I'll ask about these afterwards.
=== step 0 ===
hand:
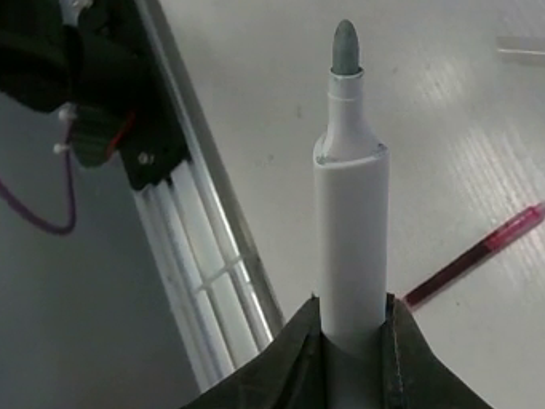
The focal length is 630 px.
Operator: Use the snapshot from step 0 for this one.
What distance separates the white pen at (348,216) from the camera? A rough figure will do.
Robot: Roughly 10 centimetres.
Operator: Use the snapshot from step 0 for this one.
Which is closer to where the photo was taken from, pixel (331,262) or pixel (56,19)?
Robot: Pixel (331,262).
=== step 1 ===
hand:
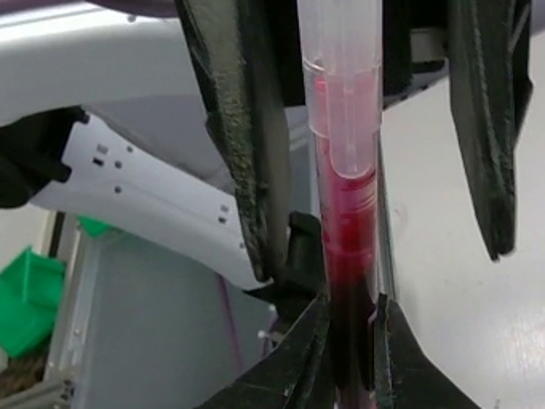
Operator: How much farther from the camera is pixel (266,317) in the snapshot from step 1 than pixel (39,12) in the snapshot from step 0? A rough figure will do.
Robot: 25 centimetres.
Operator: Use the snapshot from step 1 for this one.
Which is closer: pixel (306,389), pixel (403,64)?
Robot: Pixel (306,389).
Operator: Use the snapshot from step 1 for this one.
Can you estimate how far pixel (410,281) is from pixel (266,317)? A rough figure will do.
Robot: Roughly 19 centimetres.
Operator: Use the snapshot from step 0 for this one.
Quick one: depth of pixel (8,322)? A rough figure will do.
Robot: Roughly 72 centimetres.
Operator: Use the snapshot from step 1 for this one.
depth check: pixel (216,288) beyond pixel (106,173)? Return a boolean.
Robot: True
